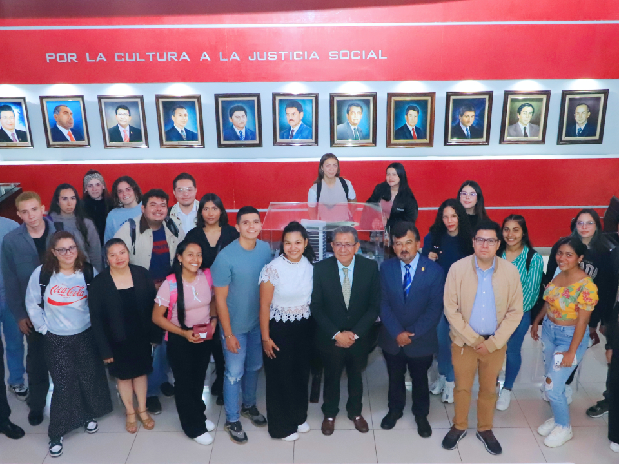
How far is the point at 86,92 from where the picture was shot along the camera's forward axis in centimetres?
749

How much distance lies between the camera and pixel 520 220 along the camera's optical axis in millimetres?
4421

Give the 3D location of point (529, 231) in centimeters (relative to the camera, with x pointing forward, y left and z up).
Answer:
(820, -312, 1)

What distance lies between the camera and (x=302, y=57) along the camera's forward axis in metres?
7.29

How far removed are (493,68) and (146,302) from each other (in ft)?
17.4

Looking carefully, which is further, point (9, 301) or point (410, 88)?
point (410, 88)

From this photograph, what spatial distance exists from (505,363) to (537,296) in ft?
3.61

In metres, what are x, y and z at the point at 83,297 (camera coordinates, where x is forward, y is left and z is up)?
(4.16, 1.59, -0.46)

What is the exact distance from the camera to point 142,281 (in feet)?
13.9

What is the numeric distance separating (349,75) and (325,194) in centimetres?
188

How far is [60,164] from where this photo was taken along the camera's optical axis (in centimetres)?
768

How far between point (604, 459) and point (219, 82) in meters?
5.84

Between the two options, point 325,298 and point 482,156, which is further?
point 482,156

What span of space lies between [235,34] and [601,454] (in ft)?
19.3

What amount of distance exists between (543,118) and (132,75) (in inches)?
208

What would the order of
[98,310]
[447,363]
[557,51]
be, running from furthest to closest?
[557,51] → [447,363] → [98,310]

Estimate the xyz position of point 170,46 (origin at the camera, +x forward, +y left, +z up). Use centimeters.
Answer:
(726, 172, 230)

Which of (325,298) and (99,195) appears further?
(99,195)

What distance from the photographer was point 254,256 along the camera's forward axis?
423 centimetres

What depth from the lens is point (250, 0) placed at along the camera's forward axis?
7111 mm

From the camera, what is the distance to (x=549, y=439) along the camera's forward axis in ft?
14.3

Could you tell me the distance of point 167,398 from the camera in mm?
5037

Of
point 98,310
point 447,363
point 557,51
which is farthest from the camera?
point 557,51
